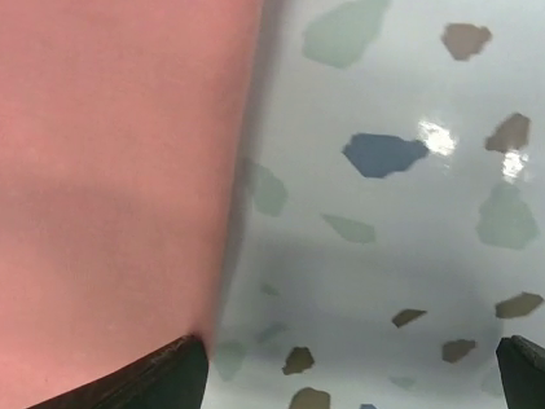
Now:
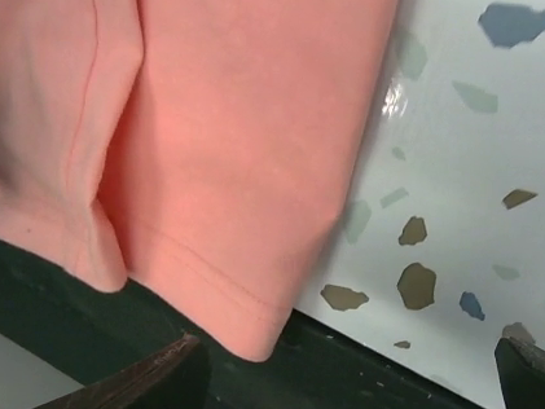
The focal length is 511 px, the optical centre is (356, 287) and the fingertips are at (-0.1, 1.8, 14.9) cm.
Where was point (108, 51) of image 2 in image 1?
out of view
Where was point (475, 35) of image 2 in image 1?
[341, 167]
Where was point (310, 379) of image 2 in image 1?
out of view
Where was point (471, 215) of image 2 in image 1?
[361, 337]
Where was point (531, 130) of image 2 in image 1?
[413, 254]
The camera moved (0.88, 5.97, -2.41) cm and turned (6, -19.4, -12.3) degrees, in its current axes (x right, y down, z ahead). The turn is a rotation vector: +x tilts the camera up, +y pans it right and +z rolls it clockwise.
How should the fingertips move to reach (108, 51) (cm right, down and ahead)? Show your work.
Match in image 1: out of view, so can't triangulate
Estimated depth ≈ 18.4 cm
Right of the camera ≈ -9.1 cm
Down from the camera ≈ -8.6 cm
From the fingertips = (right, down, depth) - fingertips = (-9.1, -8.6, 18.4) - (-0.1, 1.8, 14.9) = (-9.0, -10.4, 3.5) cm
Between the fingers? no
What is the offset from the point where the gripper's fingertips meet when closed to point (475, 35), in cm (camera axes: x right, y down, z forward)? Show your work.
Match in image 1: (341, 167)
Lens distortion: small
Corrected for the turn = (341, 167) rotated by (-6, 19.4, 12.3) degrees = (538, 236)
Disparity in y = 236 - 35 = 201 px
Pixels from centre = 236 - 287 = -51 px
Depth = (focal length · move down - pixels from centre · move ahead) / disparity = (511 · 5.97 - (-51) · (-2.41)) / 201 = (3050.67 - 122.91) / 201 = 2927.76 / 201 = 14.6 cm
Right of the camera = (x - centre x) · depth / focal length = (475 - 356) · 14.6 / 511 = 3.4 cm
Down from the camera = (y - centre y) · depth / focal length = (35 - 287) · 14.6 / 511 = -7.2 cm
From the fingertips = (right, down, depth) - fingertips = (3.4, -7.2, 14.6) - (-0.1, 1.8, 14.9) = (3.5, -9.0, -0.3) cm
Between the fingers? no
